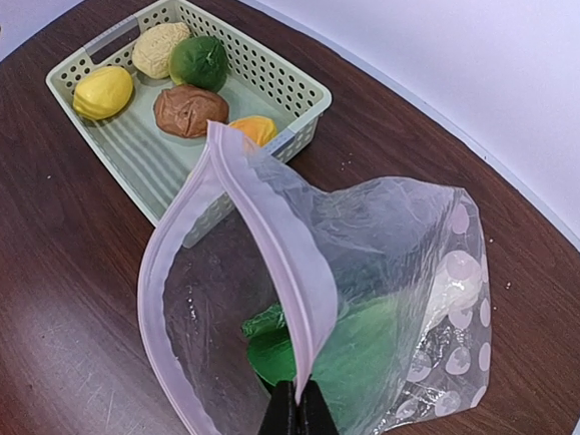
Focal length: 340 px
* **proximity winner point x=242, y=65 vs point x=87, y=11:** Point x=242, y=65.
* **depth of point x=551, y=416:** 11.0 in.
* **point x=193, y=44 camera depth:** 14.0 in.
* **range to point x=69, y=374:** 11.0 in.
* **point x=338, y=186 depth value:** 14.7 in.
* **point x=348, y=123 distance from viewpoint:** 16.2 in.
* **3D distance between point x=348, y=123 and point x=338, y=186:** 3.6 in.
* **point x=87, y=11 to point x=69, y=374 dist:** 24.7 in.
